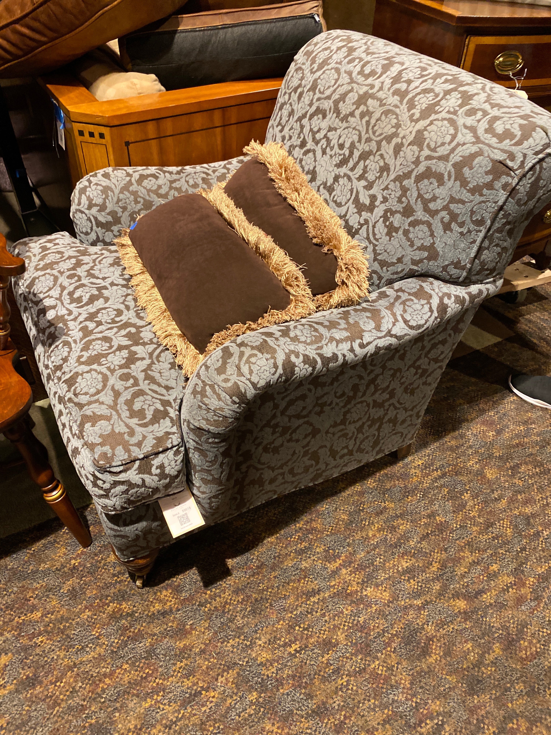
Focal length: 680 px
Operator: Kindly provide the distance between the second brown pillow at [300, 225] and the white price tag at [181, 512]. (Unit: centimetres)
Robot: 70 cm
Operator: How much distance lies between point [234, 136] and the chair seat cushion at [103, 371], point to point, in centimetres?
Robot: 91 cm
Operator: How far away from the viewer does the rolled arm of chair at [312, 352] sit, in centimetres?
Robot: 133 cm
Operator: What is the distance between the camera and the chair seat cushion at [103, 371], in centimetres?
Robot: 146 cm
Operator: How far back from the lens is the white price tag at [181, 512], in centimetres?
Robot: 145 cm
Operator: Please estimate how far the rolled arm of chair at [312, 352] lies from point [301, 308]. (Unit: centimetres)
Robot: 18 cm
